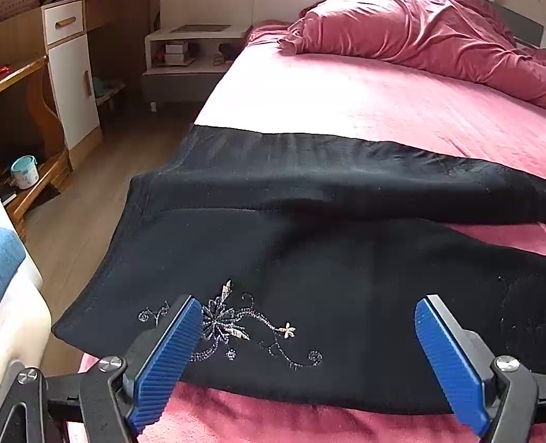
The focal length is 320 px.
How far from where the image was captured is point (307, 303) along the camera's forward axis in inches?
10.57

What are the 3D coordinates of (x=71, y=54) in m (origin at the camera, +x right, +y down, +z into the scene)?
(-0.856, -0.663, 0.992)

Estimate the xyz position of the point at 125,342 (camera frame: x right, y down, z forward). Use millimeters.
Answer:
(-125, 102, 236)

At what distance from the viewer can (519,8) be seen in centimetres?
129.7

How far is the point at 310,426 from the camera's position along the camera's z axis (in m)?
0.195

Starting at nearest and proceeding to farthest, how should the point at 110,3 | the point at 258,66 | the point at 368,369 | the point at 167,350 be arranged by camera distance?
the point at 167,350 < the point at 368,369 < the point at 258,66 < the point at 110,3

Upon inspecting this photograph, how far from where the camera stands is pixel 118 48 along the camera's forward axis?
1603mm

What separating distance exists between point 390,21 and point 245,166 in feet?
2.879

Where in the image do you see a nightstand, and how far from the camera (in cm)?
(195,53), 155.1 cm

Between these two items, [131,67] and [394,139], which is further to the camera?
[131,67]

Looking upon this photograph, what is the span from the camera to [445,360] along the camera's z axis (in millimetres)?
82

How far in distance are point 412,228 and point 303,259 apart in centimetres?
13.1

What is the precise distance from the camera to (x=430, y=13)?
90.8 cm

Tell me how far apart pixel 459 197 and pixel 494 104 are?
70.9 cm

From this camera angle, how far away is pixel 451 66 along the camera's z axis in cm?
90.8

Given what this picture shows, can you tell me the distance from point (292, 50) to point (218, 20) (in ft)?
2.817

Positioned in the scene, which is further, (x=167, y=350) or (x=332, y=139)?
(x=332, y=139)

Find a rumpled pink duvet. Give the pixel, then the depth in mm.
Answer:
(445, 42), 887 mm

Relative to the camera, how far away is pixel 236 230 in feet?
1.033
